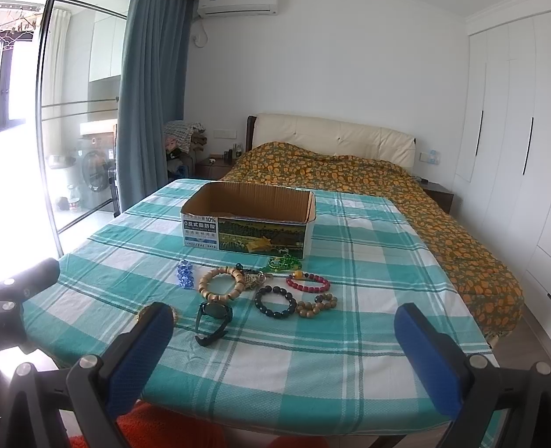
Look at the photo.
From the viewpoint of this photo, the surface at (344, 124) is 96.8 inches away.
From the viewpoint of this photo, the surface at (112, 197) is 80.4 inches away.
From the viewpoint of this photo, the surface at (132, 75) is 62.8 inches away.
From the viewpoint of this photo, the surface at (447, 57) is 81.5 inches away.
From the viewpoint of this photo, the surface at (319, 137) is 97.8 inches away.
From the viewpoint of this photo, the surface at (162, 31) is 72.4 inches away.
